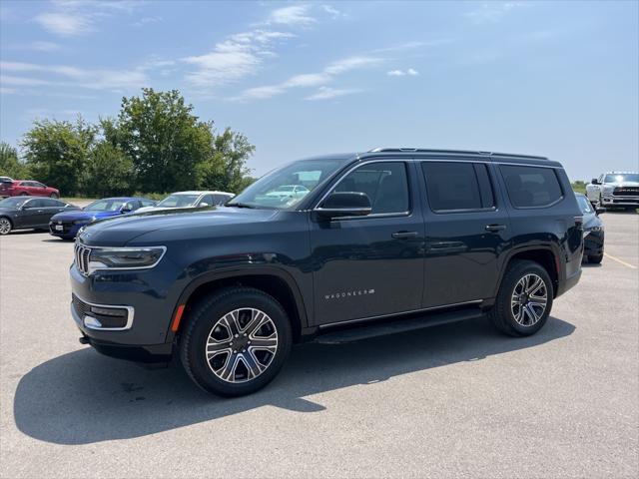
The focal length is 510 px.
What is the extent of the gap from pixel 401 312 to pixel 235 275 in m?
1.67

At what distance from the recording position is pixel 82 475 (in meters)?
2.90

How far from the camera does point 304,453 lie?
316 cm

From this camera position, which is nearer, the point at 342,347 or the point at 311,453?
the point at 311,453

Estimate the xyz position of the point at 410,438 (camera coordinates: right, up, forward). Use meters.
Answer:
(0.60, -1.31, 3.35)

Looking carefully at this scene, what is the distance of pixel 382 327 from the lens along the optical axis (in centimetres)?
457

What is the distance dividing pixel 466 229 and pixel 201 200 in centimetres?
1118

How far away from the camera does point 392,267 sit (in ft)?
15.0

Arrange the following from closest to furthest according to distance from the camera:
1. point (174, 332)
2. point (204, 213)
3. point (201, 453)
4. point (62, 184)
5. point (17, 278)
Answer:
point (201, 453) < point (174, 332) < point (204, 213) < point (17, 278) < point (62, 184)

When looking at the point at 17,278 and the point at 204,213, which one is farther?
the point at 17,278

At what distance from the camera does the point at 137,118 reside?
58750 mm

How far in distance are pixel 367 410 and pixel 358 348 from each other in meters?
1.50

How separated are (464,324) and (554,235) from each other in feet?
4.86

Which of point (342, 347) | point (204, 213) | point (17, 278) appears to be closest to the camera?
point (204, 213)

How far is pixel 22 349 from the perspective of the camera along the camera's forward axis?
16.7 feet

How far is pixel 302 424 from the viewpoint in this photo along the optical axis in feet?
11.7

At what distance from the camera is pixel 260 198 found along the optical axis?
488 centimetres

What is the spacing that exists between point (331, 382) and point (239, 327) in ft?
3.20

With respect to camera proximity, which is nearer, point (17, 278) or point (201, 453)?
point (201, 453)

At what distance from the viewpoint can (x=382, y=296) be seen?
14.9ft

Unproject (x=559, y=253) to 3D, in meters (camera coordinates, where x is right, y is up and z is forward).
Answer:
(2.75, -0.17, 5.82)

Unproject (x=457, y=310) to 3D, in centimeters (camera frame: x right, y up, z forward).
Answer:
(140, -72, 516)

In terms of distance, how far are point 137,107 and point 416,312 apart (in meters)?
60.2
